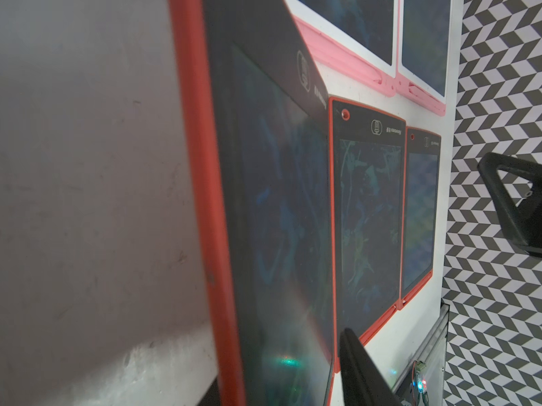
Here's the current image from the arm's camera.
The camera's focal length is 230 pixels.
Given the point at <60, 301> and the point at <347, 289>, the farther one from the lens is the point at <347, 289>.
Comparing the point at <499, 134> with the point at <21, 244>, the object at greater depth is the point at <499, 134>.
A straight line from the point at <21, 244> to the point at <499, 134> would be 67 centimeters long.
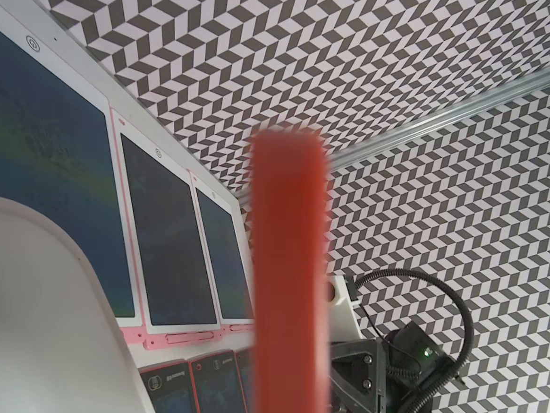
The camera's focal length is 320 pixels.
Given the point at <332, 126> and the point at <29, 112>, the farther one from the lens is the point at <332, 126>.
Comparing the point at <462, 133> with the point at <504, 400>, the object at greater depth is the point at <462, 133>.
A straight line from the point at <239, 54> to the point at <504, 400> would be 83 centimeters long.
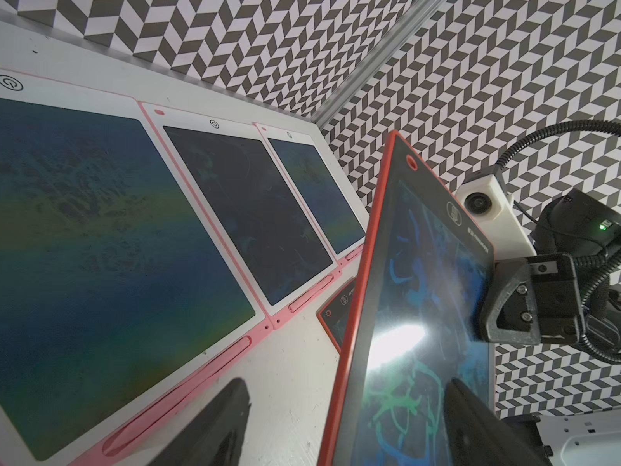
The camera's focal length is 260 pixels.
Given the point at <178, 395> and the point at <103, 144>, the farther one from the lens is the point at <103, 144>.
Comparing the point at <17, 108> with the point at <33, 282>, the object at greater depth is the point at <17, 108>.
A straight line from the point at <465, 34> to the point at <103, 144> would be 71 centimeters long.
